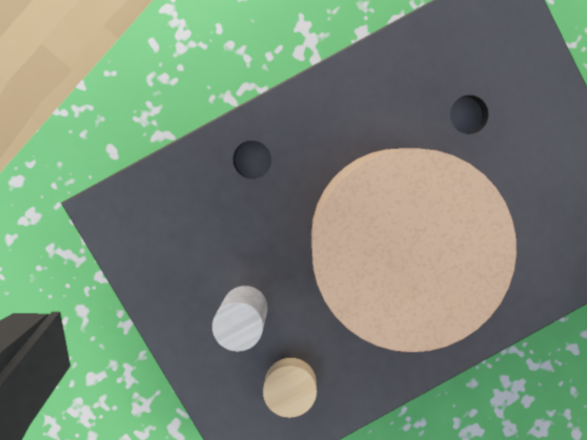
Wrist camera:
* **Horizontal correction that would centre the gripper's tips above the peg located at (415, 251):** 1.8 cm
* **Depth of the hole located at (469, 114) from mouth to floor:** 0.7 cm
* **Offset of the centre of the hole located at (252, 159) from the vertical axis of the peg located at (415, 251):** 4.3 cm
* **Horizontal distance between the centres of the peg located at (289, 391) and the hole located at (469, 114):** 8.5 cm
